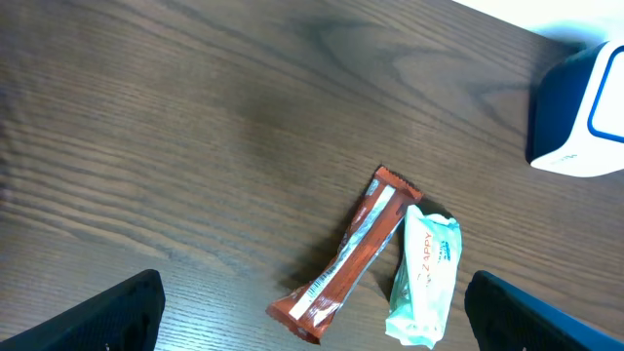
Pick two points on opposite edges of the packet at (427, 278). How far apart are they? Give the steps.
Physical span ≈ 4.9 cm
Opposite edges: (398, 273), (454, 284)
Span in pixels = √((454 - 398)² + (284 - 273)²) = 57 px
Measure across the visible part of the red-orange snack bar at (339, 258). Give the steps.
Physical span ≈ 17.4 cm
Opposite edges: (289, 330), (398, 176)
Span in pixels = √((398 - 289)² + (330 - 176)²) = 189 px
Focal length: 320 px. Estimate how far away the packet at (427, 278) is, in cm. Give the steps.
Distance from the camera = focal length × physical span / span in pixels = 320 × 4.9 / 57 = 27.5 cm
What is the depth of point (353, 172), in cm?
31.7
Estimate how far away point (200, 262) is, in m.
0.28
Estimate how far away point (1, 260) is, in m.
0.25
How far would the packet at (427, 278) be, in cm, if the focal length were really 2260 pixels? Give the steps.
Distance from the camera = focal length × physical span / span in pixels = 2260 × 4.9 / 57 = 194.3 cm
